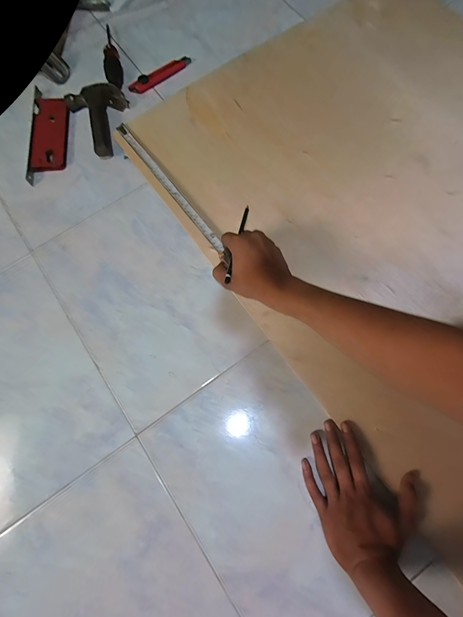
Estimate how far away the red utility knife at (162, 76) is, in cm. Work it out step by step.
Edge pixels: (129, 91), (191, 59)
Actual size across the view: about 15.5 cm
Apparent size = sqrt((191 - 129)^2 + (91 - 59)^2) = 70 px
Focal length: about 290 px
Distance from the camera = focal length * actual size / apparent size = 290 * 15.5 / 70 = 64.2 cm
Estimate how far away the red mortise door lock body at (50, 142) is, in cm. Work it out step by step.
Edge pixels: (39, 89), (29, 184)
Actual size across the view: about 19.8 cm
Apparent size = sqrt((39 - 29)^2 + (184 - 89)^2) = 96 px
Distance from the camera = focal length * actual size / apparent size = 290 * 19.8 / 96 = 59.8 cm
